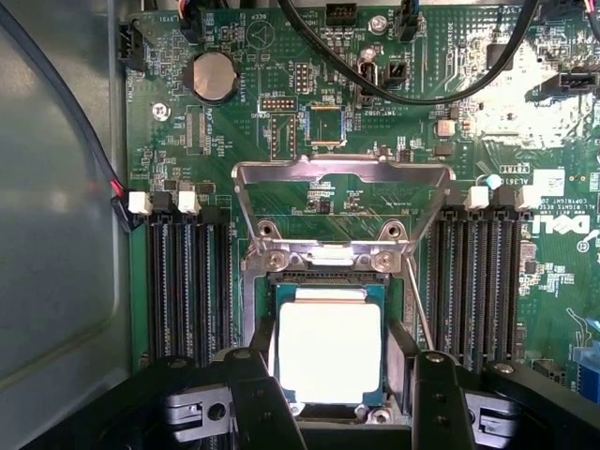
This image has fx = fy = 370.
Prompt: How far would I have to move to get from the motherboard at (233, 131) to the spot at pixel (584, 162) in a straight line?
Response: 15.4 cm

Prompt: Along the optical axis, what's the offset from the spot at pixel (45, 279) to the spot at pixel (360, 353)?
Response: 2.5 cm

Prompt: distance camera the motherboard at (233, 131)
Response: 16.4 cm

